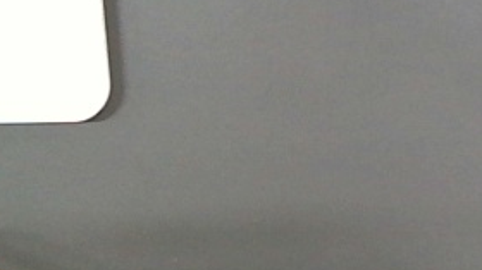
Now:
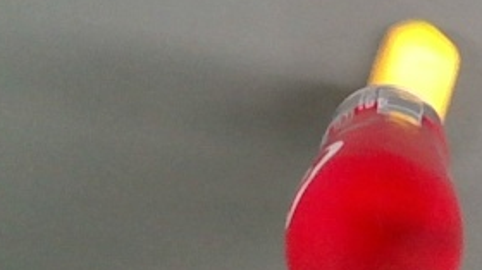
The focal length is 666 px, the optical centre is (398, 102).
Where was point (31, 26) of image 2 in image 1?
[316, 119]
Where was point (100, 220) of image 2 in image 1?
[383, 246]
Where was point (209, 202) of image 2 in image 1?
[457, 214]
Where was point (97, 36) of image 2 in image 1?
[361, 115]
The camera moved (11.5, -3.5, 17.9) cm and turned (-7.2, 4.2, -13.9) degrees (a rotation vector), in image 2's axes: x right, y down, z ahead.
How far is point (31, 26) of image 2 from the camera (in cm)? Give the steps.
Same point in image 1: (316, 119)
Lens distortion: small
Corrected for the turn = (316, 119) rotated by (7.2, -4.2, 13.9) degrees = (274, 9)
Shift in x = 274 - 31 = 243 px
Pixels from centre = 274 - 398 = -124 px
Depth = (focal length × move right - pixels from centre × move ahead) / shift = (666 × 11.5 - (-124) × 17.9) / 243 = (7659 - (-2219.6)) / 243 = 9878.6 / 243 = 40.7 cm
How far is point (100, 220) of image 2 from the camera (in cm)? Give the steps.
Same point in image 1: (383, 246)
Lens distortion: small
Corrected for the turn = (383, 246) rotated by (7.2, -4.2, 13.9) degrees = (311, 148)
Shift in x = 311 - 100 = 211 px
Pixels from centre = 311 - 398 = -87 px
Depth = (focal length × move right - pixels from centre × move ahead) / shift = (666 × 11.5 - (-87) × 17.9) / 211 = (7659 - (-1557.3)) / 211 = 9216.3 / 211 = 43.7 cm
